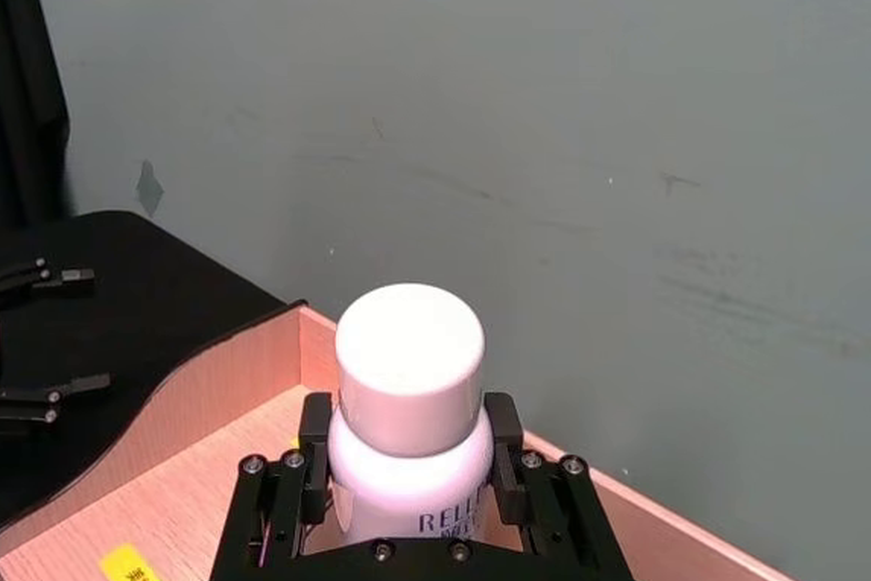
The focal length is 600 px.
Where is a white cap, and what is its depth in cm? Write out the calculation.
Position in the image: (409, 339)
Edge pixels: (410, 285), (410, 455)
Size in pixels = 455 − 285 = 170 px
Actual size ≈ 3.9 cm
Depth = focal length × actual size / size in pixels = 600 × 3.9 / 170 = 13.8 cm
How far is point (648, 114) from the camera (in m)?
0.333
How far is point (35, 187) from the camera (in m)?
0.875
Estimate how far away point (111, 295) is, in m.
0.608
